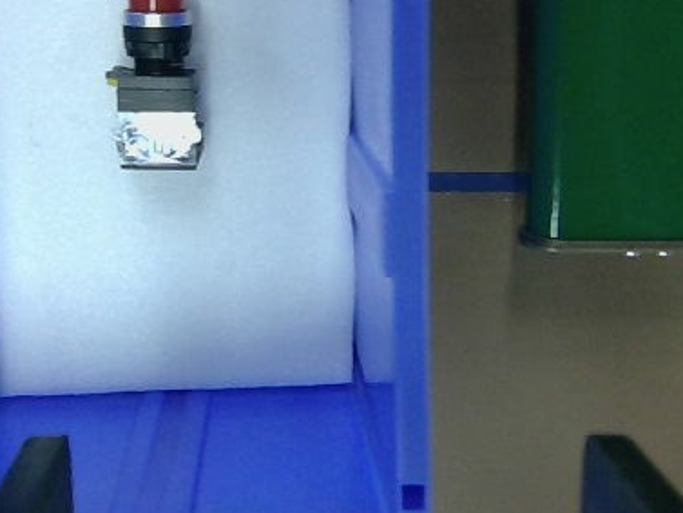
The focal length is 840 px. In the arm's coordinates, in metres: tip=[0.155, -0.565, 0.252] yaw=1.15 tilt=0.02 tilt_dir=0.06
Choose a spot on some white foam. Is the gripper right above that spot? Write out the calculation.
White foam: at (205, 278)
Spot straight below the gripper: (296, 213)
Error right in the image: about -0.042 m
Error up in the image: about -0.030 m
Image right, in the arm's axes = (cos(yaw), sin(yaw)) = (cos(1.15), sin(1.15)) = (0.408, 0.913)
Image up, in the arm's axes = (-sin(yaw), cos(yaw)) = (-0.913, 0.408)
Move = error right * image right + error up * image up = -0.042 * (0.408, 0.913) + (-0.030) * (-0.913, 0.408) = (0.010, -0.051) m
New position = tip + move = (0.155, -0.565) + (0.010, -0.051) = (0.165, -0.616) m
Distance to move = sqrt(0.010^2 + (-0.051)^2) = 0.052 m
Lined up (within 0.02 m)? 0.052 >= 0.02, so no
